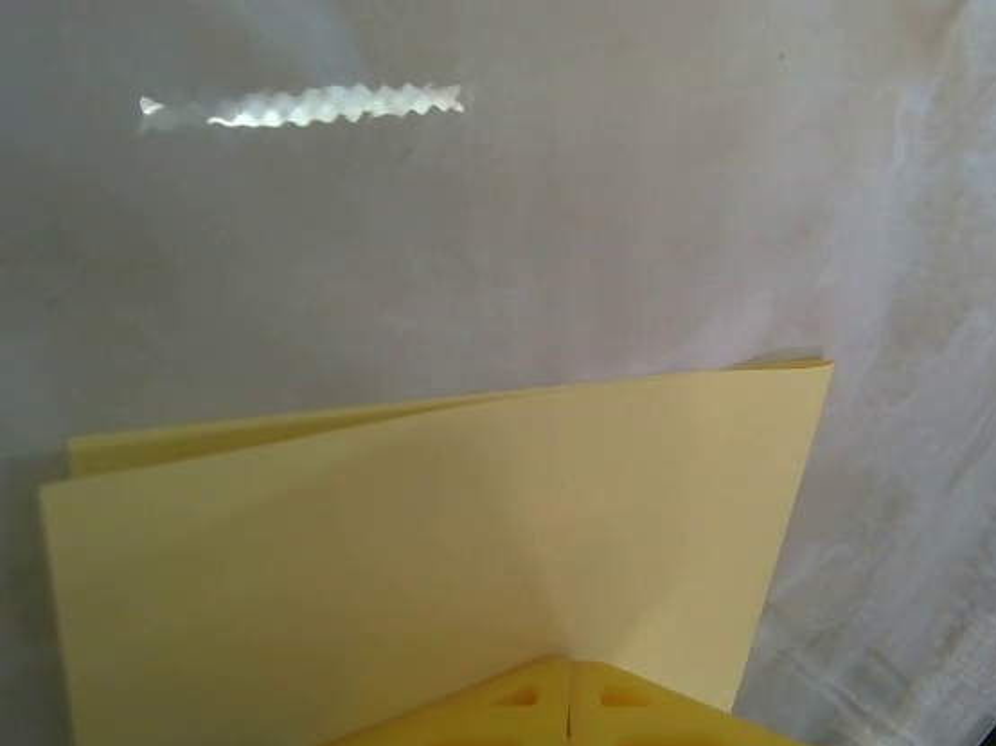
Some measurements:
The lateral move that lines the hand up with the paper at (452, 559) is 12 mm left.
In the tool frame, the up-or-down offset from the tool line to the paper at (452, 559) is 30 mm up.
